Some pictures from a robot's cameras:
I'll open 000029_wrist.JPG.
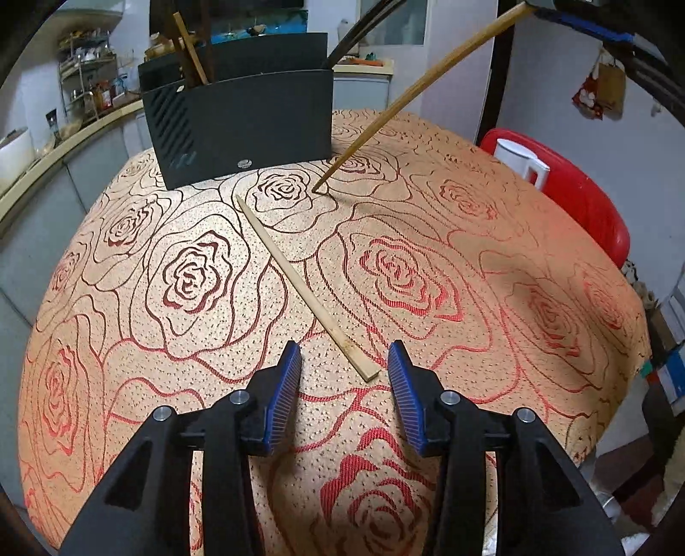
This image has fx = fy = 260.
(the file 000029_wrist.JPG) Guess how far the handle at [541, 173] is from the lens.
50.6 centimetres
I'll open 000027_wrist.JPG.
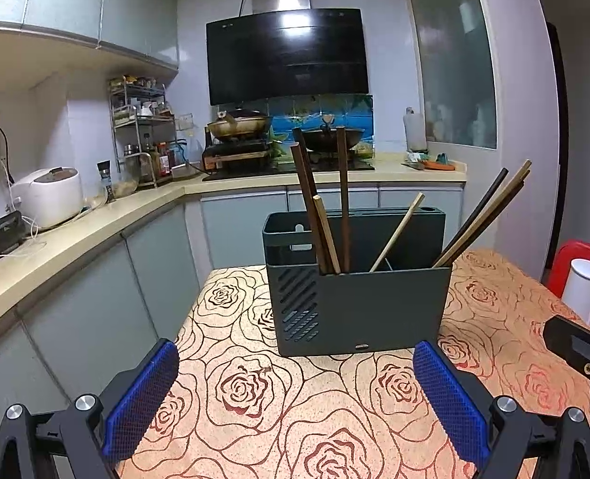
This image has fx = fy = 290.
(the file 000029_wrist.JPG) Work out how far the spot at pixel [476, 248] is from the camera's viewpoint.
19.4 centimetres
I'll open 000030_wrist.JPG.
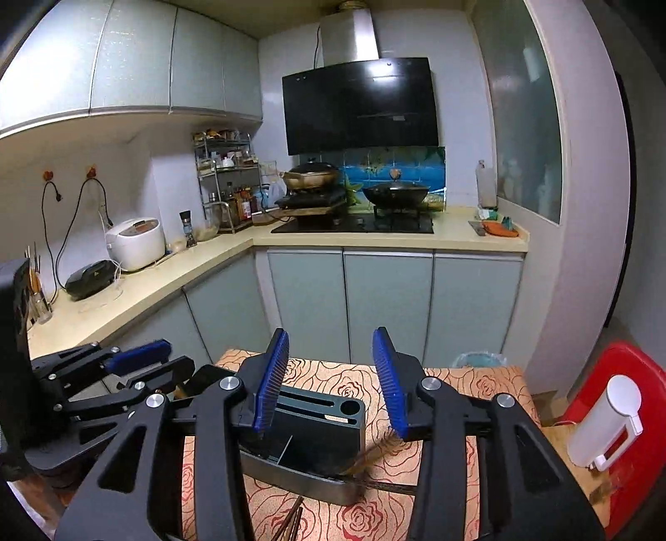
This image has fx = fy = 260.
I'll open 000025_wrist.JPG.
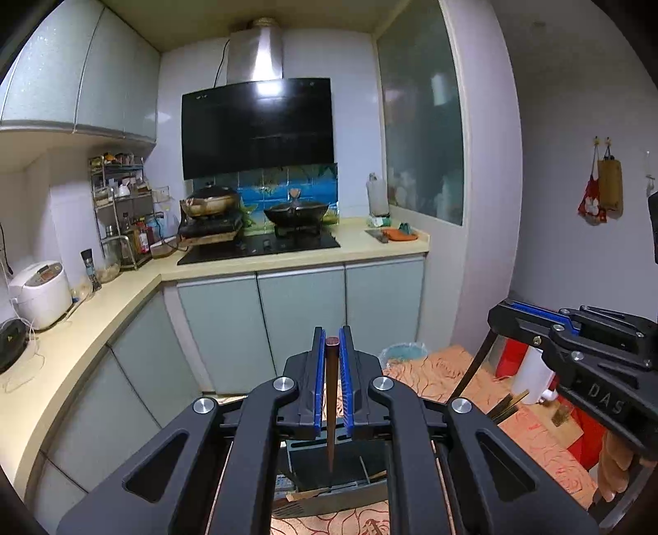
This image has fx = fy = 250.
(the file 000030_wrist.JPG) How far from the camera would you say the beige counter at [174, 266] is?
87.8 centimetres
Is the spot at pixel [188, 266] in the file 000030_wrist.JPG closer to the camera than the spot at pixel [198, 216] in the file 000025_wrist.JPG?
yes
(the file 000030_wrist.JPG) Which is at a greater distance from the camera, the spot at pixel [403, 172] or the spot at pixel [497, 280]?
the spot at pixel [403, 172]
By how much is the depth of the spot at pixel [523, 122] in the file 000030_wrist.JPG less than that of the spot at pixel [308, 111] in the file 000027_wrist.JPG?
88.8 centimetres
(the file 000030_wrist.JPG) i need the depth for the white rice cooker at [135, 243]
83.2 centimetres
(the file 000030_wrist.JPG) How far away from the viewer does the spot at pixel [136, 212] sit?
107.4 centimetres
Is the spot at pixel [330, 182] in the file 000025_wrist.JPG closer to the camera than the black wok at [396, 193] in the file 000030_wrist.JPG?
no
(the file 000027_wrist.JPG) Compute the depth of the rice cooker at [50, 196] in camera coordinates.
72.5 centimetres
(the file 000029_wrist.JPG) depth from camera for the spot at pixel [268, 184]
24.8 centimetres
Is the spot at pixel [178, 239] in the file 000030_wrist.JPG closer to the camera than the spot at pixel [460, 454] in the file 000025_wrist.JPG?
no
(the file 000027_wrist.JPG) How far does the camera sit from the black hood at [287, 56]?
133.3 centimetres
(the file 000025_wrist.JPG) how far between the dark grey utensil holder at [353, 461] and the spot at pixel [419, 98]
128.2 centimetres
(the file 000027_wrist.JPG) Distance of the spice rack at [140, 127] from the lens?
125.7 centimetres
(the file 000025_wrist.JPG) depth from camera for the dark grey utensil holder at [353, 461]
24.0 centimetres
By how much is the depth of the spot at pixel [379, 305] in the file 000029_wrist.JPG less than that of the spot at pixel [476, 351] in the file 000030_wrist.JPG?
85.3 centimetres
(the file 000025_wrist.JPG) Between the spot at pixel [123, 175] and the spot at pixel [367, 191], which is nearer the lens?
the spot at pixel [123, 175]
